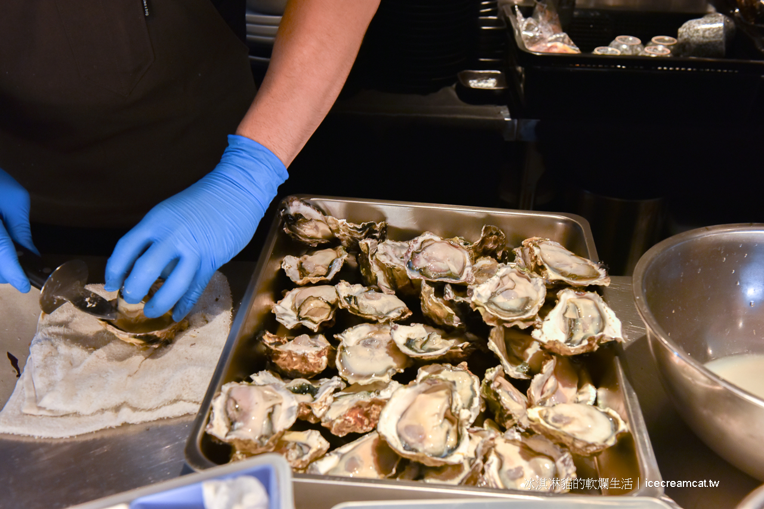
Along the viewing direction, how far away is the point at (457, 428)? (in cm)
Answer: Along the camera's viewing axis, the point at (457, 428) is 46.1 centimetres out.
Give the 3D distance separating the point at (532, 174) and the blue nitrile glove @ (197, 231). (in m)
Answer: The actual distance between the point at (532, 174) and the blue nitrile glove @ (197, 231) is close to 0.612 metres.
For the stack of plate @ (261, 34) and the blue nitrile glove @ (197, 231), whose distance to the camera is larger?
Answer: Of the stack of plate @ (261, 34) and the blue nitrile glove @ (197, 231), the one sitting further away is the stack of plate.
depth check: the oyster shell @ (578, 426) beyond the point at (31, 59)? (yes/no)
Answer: No
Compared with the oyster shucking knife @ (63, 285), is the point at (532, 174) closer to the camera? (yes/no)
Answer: No
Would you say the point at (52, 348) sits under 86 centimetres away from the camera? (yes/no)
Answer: Yes
